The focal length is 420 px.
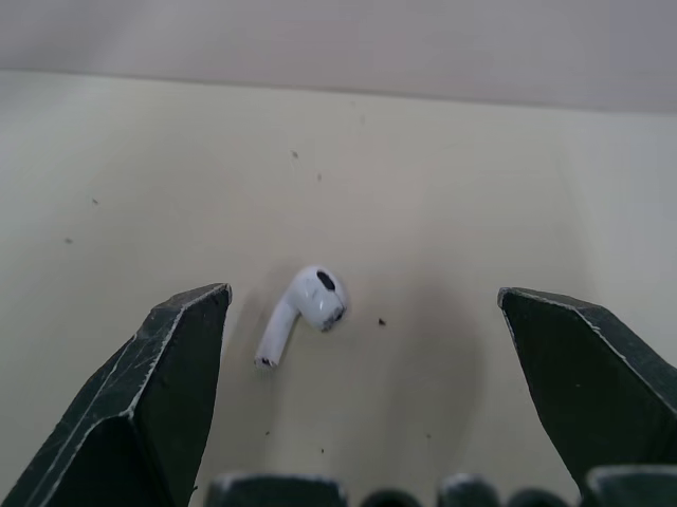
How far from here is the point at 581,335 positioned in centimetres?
7.3

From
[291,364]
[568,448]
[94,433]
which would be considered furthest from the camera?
[291,364]

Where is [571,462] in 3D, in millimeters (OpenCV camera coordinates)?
(43, 39, 76)

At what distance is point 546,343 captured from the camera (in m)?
0.083

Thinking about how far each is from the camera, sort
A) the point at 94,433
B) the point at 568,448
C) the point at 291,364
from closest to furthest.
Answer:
the point at 94,433
the point at 568,448
the point at 291,364

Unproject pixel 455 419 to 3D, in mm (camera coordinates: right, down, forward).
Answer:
(26, 38, 95)

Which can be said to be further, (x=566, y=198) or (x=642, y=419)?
(x=566, y=198)

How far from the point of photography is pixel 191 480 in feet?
0.236

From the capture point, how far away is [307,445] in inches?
3.75

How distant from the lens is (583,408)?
0.239 ft

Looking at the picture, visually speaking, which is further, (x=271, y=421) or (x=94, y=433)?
(x=271, y=421)

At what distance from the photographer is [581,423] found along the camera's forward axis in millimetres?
74

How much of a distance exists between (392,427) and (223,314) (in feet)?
0.154

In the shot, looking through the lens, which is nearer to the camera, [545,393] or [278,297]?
[545,393]

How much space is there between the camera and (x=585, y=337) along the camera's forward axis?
0.234 ft

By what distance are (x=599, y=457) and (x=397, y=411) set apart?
0.138ft

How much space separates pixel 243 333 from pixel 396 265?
0.047 m

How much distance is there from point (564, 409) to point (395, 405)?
0.121 ft

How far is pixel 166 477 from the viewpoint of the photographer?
0.064 meters

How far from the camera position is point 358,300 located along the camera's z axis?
0.115m

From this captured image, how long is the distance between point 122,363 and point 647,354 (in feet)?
0.274

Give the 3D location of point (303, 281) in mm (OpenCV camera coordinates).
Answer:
(-10, 7, 111)

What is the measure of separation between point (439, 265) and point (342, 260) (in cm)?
2.8
